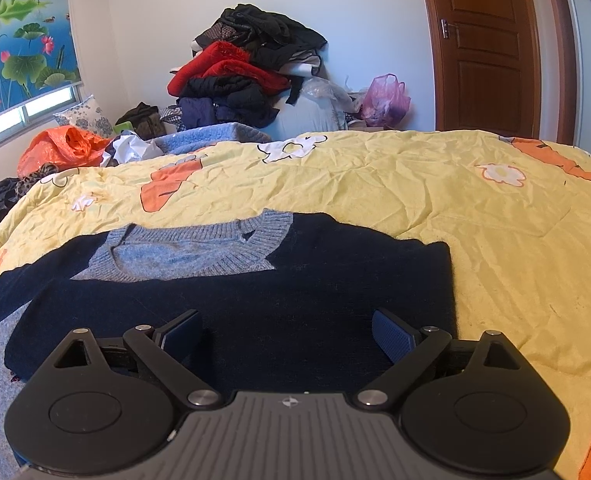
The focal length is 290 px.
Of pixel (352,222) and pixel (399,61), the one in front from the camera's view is pixel (352,222).
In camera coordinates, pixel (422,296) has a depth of 6 inches.
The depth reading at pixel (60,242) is 12 inches.
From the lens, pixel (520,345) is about 4 inches away.
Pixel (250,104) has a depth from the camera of 53 inches.
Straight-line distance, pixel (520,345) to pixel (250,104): 58 inches.
